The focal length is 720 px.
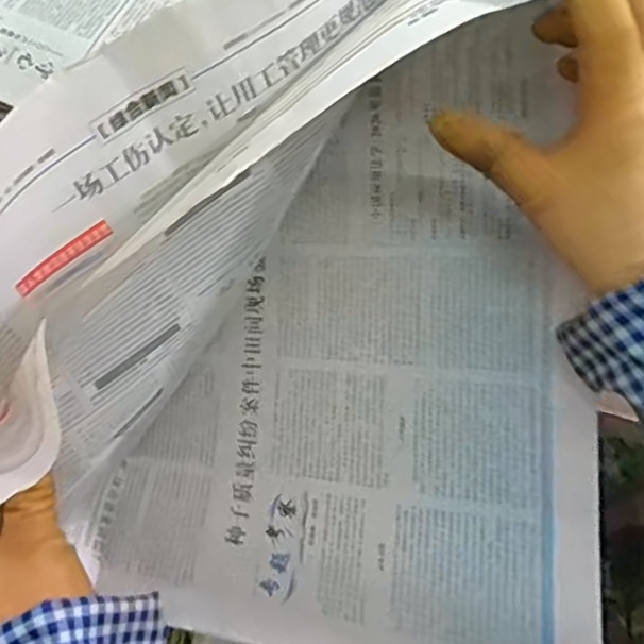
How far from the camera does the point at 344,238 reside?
1.439 ft

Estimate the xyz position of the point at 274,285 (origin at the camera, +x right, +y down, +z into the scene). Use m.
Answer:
(-0.032, -0.025, 0.450)

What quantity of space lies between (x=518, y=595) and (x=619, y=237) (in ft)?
0.617

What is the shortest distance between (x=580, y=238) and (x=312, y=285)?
0.156m

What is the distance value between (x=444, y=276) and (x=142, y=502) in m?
0.233

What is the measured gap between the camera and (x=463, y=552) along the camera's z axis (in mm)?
413

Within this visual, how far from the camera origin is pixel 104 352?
354 mm

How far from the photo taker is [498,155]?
1.152 ft

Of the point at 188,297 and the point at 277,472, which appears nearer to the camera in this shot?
the point at 188,297

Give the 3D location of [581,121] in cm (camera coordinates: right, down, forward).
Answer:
(11.1, -9.0, 32.9)

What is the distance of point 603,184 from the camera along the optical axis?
336mm

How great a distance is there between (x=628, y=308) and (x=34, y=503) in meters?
0.291

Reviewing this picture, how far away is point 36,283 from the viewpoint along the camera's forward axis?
1.020ft

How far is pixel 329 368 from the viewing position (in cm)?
44.3

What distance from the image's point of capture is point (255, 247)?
1.241 ft

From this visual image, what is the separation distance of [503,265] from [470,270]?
0.69 inches

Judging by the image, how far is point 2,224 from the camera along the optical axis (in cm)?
29.0

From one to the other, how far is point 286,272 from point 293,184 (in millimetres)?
91

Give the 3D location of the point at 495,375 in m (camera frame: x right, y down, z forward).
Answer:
(0.091, 0.026, 0.419)

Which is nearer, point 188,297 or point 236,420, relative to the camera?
point 188,297
